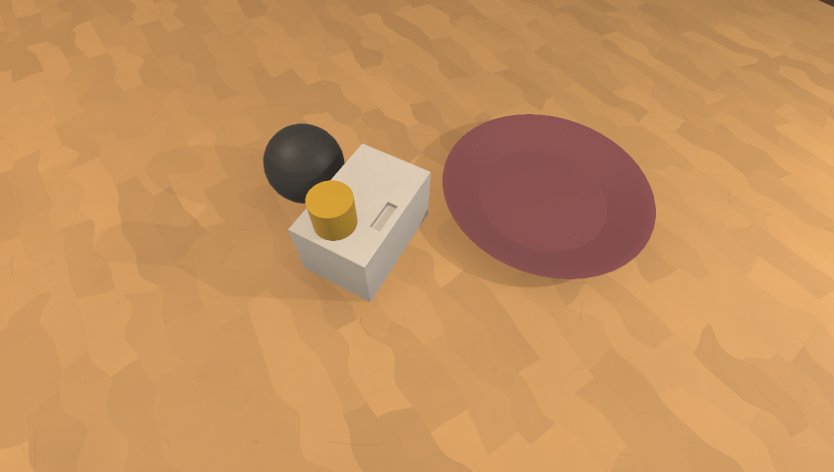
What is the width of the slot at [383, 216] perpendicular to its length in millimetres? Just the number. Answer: 8
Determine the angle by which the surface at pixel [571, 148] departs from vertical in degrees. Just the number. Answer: 63
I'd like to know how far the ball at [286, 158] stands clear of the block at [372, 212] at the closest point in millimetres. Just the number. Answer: 9
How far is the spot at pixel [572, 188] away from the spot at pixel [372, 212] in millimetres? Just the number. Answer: 195
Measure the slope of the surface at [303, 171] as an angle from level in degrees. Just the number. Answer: 53
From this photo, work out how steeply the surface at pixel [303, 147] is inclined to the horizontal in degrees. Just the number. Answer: 23
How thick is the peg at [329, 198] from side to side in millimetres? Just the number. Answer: 31
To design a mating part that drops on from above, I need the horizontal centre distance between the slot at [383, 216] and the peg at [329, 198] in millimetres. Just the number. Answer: 34
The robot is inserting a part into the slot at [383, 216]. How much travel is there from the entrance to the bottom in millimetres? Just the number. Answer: 4
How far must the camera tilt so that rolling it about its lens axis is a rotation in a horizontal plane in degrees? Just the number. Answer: 33
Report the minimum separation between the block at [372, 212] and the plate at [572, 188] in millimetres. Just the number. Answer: 14
